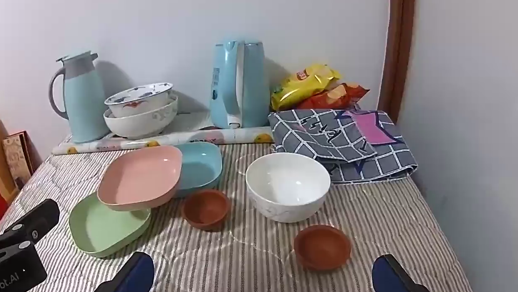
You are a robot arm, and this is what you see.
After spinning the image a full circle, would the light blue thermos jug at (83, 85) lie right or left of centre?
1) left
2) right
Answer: 1)
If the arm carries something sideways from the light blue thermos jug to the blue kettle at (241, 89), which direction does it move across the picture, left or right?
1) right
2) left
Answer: 1)
